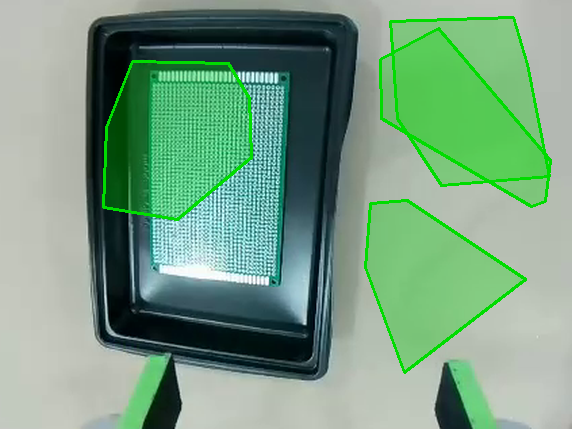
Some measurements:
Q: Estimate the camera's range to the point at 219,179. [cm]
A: 26.7
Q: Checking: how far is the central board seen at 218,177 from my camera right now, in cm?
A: 26.7
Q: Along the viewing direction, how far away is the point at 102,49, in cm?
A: 23.4
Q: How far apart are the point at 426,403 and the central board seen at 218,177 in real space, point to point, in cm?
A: 18.8
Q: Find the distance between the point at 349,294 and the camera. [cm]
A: 27.1
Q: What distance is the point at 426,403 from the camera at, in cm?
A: 27.8
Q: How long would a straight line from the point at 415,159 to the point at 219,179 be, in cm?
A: 10.7
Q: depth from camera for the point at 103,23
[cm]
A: 22.6
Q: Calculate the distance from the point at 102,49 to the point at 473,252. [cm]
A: 22.9
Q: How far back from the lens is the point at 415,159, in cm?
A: 24.7
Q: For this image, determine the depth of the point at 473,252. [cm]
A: 25.2
